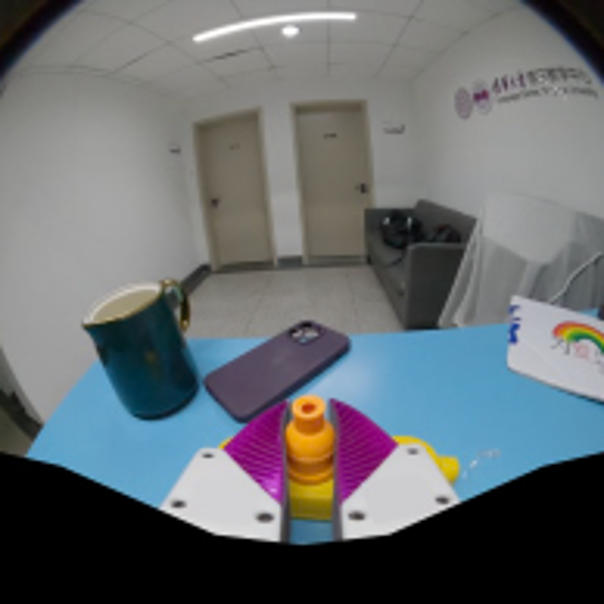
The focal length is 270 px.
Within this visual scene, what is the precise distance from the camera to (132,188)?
2030mm

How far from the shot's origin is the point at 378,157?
2.86 meters

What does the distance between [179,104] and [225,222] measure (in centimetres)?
185.8

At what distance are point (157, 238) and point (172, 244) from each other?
0.31 metres

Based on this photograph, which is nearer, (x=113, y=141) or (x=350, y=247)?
(x=113, y=141)

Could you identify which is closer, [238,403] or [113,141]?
[238,403]

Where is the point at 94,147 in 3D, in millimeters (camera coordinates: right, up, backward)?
(-1666, 1228, -1395)

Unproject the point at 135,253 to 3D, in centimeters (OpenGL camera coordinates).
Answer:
(-155.4, 44.5, -217.1)

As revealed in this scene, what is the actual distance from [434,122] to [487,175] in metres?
1.10

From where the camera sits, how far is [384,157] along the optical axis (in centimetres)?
285.5

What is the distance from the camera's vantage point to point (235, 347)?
343 mm

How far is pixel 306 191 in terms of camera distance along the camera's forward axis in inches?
125.33

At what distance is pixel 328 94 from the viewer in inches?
100.97

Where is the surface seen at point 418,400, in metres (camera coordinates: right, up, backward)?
(0.112, -0.094, -0.232)

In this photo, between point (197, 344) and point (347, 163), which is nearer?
point (197, 344)

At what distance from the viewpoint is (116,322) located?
0.600 ft

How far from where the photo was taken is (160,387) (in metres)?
0.22

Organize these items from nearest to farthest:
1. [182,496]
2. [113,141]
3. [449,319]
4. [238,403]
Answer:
1. [182,496]
2. [238,403]
3. [449,319]
4. [113,141]

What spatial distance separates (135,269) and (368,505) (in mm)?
2652

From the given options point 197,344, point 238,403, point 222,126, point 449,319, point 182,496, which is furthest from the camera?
point 222,126

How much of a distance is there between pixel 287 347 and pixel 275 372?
0.148 feet

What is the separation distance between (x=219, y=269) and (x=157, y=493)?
3.64 metres

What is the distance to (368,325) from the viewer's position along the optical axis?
2.02 m
